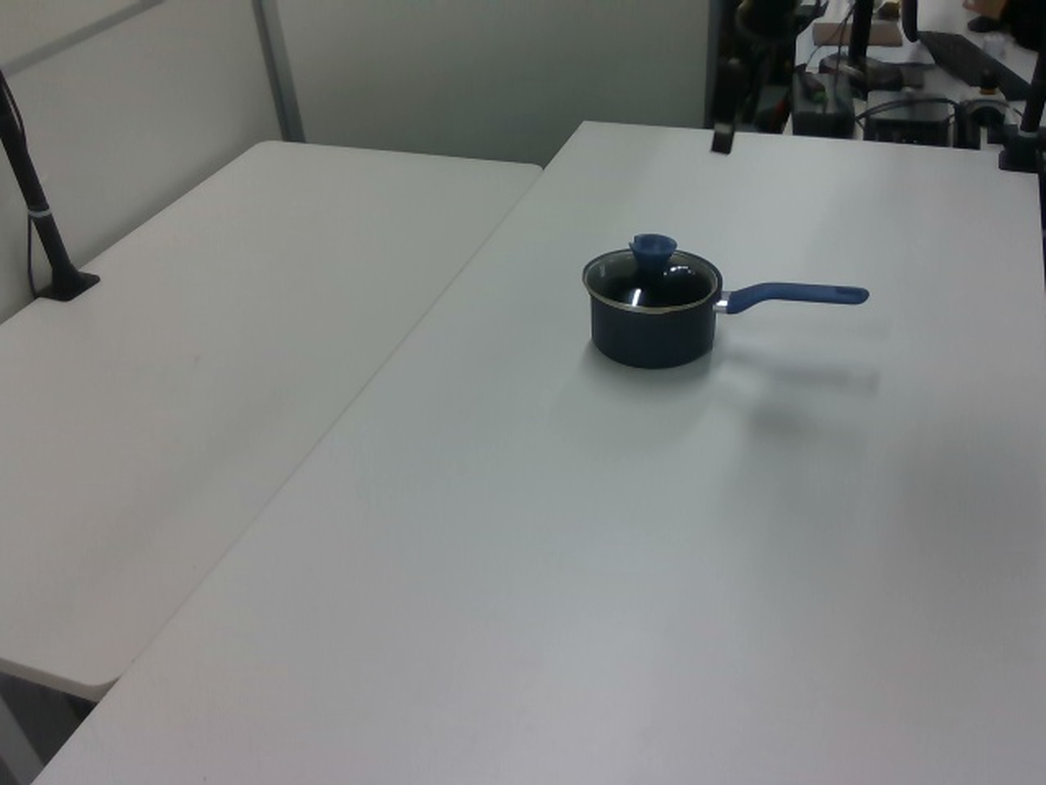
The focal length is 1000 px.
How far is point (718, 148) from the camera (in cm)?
106.0
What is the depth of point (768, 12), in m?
0.98
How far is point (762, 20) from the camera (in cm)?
98.9
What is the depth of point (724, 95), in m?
1.01
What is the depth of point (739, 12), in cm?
99.2
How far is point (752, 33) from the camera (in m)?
1.00
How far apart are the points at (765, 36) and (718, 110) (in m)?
0.08
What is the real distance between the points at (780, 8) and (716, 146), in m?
0.15
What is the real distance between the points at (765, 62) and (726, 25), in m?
0.07
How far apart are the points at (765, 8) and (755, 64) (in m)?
0.06
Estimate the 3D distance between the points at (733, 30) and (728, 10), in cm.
2.0
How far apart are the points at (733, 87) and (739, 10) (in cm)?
7.4
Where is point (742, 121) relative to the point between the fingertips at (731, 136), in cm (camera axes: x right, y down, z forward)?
1.9, -2.5, 3.1
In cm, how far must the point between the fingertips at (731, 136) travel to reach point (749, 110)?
4.7
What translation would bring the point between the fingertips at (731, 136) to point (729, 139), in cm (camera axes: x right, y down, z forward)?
-1.2, 1.6, -4.9
